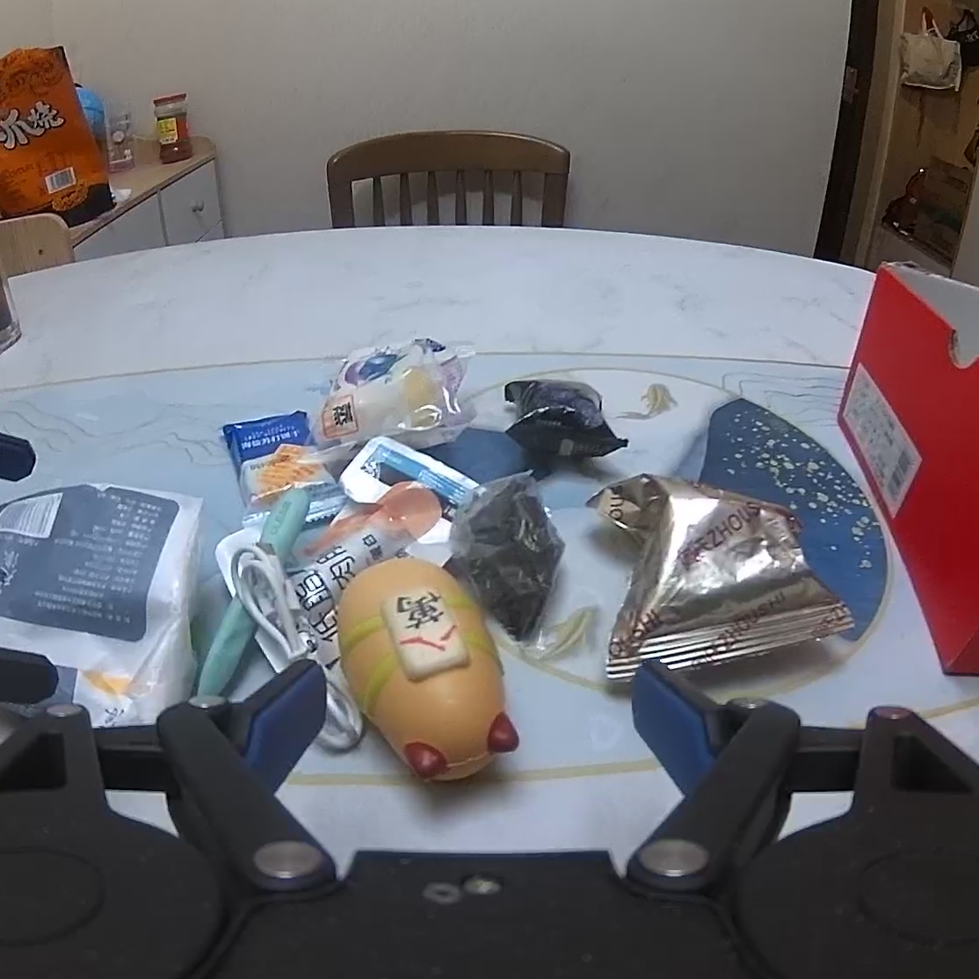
- In the photo, does the tan plush toy lie right or left of the silver foil bag at 725,582?
A) left
B) right
- A)
- Would the gripper, opening to 0.025 m, be too small for the tan plush toy?
A) No
B) Yes
- B)
